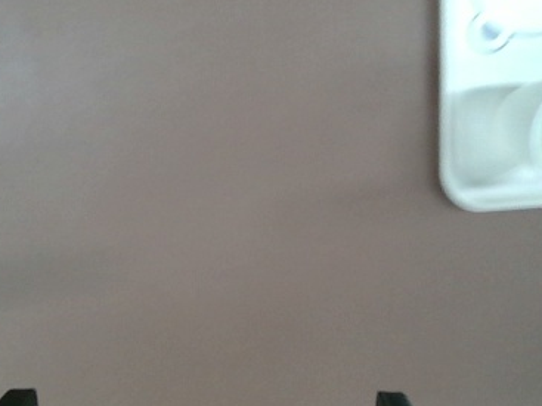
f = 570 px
1. I'd like the distance from the camera to pixel (275,138).
about 17.4 inches
2. camera to pixel (532,211) distance pls
about 18.2 inches
3. What's the depth of pixel (90,350) in this frame?
about 18.7 inches
4. What depth does the camera see pixel (433,31) at?
about 16.9 inches
5. the depth at pixel (536,114)?
about 16.5 inches
